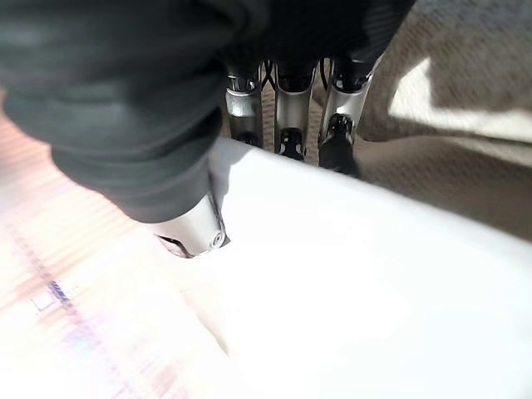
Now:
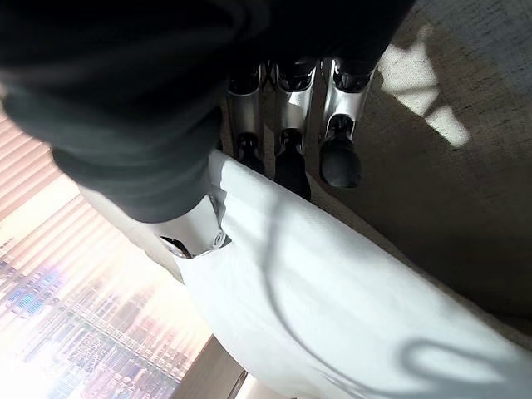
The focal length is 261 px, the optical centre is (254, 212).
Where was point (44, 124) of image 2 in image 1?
on the gripper
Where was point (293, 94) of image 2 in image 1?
moved
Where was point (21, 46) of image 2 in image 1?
on the gripper
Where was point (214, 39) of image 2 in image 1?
on the gripper
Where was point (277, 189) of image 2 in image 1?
moved
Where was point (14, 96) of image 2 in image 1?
on the gripper
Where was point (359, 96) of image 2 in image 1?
on the gripper
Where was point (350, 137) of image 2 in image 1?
on the gripper
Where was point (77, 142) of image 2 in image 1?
on the gripper
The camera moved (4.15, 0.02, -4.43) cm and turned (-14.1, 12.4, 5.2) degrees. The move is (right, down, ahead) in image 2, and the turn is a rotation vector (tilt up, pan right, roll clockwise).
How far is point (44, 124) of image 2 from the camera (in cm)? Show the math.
Same point in image 1: it moves with the camera, so can't triangulate
Depth: about 4.9 cm
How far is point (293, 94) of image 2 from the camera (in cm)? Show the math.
Same point in image 1: it moved, so can't triangulate
Depth: about 11.9 cm
